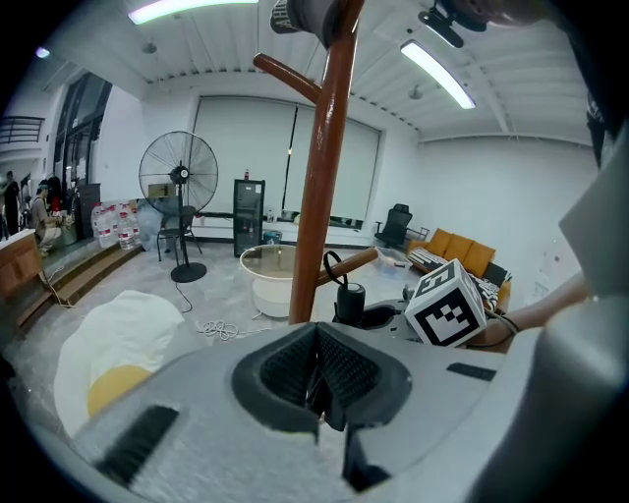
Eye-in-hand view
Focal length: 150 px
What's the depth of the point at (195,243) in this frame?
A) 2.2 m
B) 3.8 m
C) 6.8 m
A)
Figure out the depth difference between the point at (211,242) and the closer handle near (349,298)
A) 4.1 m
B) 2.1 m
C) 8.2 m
B)
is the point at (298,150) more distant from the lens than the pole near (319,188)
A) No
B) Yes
B)
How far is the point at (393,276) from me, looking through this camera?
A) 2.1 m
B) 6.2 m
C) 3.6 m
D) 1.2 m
A)
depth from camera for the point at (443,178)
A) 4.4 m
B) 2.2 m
B)
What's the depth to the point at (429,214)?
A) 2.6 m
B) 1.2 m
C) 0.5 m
A)
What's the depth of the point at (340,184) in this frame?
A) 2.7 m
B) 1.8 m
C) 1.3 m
A)
